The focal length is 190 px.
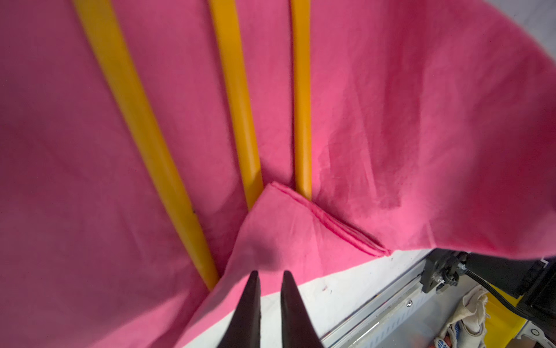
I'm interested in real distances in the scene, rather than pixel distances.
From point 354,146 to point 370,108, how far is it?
1.7cm

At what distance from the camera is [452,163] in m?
0.07

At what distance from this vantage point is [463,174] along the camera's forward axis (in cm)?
7.3

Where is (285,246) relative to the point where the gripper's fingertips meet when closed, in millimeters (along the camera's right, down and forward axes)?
(7, -15, 8)

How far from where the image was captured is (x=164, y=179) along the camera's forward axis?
0.07 m

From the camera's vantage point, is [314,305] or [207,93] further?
[314,305]

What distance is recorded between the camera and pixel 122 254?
74mm

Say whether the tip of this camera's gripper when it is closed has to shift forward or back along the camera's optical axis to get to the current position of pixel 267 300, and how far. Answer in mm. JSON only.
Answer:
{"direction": "forward", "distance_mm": 35}

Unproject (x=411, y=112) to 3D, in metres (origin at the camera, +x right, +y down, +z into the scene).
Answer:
(0.052, -0.020, 0.072)

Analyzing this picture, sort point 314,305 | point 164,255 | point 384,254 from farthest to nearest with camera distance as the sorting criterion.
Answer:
1. point 314,305
2. point 384,254
3. point 164,255

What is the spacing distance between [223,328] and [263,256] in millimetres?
60

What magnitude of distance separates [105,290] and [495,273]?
40.1cm

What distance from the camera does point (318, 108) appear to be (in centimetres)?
8.6

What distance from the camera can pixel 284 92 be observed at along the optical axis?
79 mm

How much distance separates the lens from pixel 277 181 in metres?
0.09

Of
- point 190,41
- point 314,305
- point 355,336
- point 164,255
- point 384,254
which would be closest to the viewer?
point 190,41

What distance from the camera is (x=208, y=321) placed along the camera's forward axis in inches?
3.94

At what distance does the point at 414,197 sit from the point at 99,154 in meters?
0.12

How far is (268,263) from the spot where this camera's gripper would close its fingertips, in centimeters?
0.9

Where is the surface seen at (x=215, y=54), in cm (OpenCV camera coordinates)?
(-1.9, -3.6, 6.4)

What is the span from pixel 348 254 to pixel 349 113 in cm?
8.2

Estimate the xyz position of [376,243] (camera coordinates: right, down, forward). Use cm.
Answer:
(6.4, 4.2, 12.2)

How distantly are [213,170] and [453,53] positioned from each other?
0.09 meters

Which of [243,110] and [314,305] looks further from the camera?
[314,305]

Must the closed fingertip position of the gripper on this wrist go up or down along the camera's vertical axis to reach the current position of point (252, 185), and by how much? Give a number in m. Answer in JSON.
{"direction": "up", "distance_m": 0.045}

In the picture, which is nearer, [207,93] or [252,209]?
[207,93]

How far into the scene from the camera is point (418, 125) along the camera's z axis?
0.238ft
